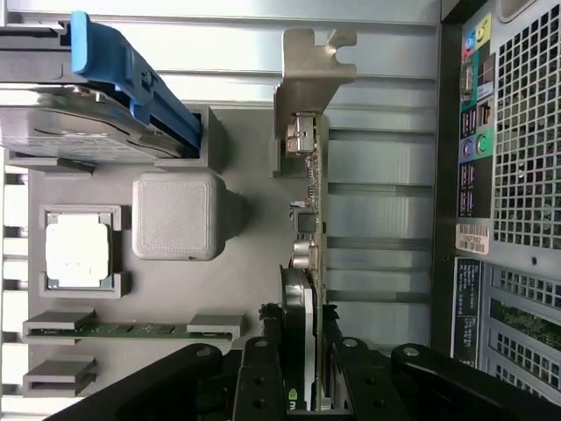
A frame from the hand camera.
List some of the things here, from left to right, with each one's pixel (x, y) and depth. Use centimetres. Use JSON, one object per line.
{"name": "hard drive", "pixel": [79, 123], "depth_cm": 12.6}
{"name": "gray plastic box", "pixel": [188, 215], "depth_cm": 11.0}

